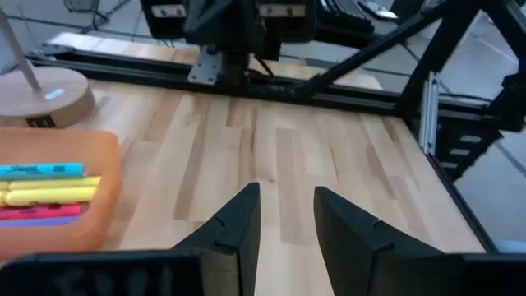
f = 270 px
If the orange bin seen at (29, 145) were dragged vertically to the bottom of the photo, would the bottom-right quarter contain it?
no
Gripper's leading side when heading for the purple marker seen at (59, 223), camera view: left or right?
left
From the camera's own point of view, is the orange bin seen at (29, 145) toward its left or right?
left
